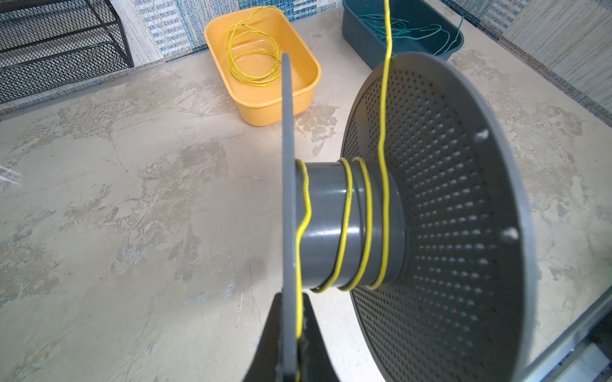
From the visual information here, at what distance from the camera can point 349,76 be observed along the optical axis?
0.458m

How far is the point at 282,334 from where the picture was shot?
6.3 cm

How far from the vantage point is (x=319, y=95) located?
1.429ft

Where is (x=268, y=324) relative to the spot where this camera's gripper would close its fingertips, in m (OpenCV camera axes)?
(-0.008, -0.007, -0.023)

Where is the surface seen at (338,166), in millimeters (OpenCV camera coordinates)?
(26, -10, 126)

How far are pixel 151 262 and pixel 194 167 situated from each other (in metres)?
0.148

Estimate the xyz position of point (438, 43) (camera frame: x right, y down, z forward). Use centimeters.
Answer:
(30.7, -27.9, 45.1)

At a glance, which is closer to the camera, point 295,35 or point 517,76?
point 295,35

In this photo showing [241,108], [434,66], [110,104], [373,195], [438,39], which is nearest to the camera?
[434,66]

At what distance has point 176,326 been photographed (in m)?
0.274

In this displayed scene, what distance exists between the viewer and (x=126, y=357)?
26.0cm

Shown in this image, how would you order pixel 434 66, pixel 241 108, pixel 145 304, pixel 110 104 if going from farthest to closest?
pixel 110 104 → pixel 241 108 → pixel 145 304 → pixel 434 66

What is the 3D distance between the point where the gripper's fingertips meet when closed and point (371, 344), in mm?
91

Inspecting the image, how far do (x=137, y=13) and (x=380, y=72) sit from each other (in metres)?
0.521

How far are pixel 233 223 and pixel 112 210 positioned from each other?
0.192 meters

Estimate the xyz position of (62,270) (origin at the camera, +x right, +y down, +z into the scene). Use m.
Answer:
(-0.323, 0.113, 0.299)

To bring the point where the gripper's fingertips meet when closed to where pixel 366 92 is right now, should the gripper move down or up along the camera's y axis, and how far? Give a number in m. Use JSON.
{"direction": "up", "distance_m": 0.112}

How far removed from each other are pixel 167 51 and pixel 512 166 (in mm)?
617

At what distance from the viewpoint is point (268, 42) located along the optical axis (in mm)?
490

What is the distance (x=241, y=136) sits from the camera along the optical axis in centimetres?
39.3

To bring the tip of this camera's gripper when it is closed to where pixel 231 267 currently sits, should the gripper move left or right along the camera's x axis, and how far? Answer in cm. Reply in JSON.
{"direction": "left", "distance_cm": 8.7}

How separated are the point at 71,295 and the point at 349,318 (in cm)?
37.1

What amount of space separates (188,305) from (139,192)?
7.45 inches

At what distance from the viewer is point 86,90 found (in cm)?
44.0

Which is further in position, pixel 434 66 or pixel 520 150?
pixel 520 150

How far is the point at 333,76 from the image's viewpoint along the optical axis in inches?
18.05

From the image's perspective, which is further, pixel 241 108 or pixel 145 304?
pixel 241 108
